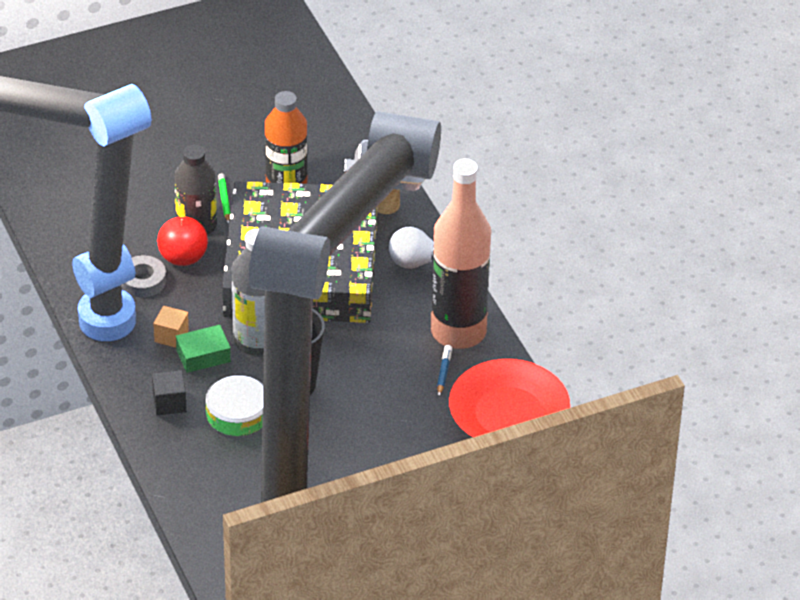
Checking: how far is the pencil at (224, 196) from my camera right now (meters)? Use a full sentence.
The z-distance from the camera to the pencil at (224, 196) is 4.58m.
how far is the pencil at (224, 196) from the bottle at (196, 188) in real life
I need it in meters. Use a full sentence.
Measured in 3D, the distance from the bottle at (196, 188) to the pencil at (224, 196) is 0.12m.
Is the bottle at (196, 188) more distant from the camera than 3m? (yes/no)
yes
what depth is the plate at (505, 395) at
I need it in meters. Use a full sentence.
Along the camera's viewing axis, the plate at (505, 395) is 4.31m out.
